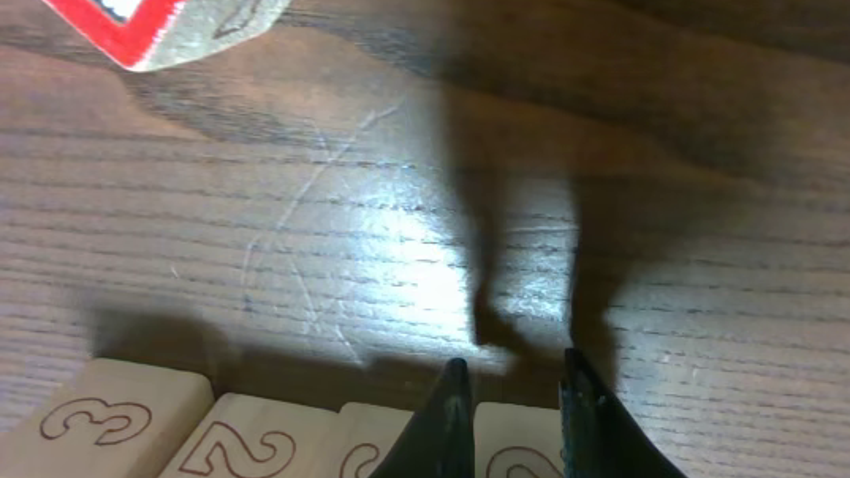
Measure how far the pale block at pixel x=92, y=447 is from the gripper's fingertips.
About 8.0 centimeters straight-line.
